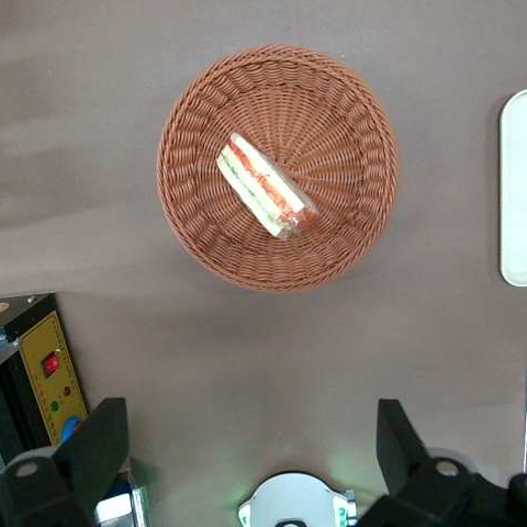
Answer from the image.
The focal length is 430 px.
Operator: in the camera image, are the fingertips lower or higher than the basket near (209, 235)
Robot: The fingertips are lower in the camera image.
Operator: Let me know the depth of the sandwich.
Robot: About 477mm from the camera.
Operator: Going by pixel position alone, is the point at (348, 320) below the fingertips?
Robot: No.
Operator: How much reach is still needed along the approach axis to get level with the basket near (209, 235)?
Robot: 414mm or so.
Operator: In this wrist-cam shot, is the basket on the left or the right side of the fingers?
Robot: Left.
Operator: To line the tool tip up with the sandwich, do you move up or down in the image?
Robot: The gripper should go up.
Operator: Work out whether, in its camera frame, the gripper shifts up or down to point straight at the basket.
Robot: Go up to aim at the basket.
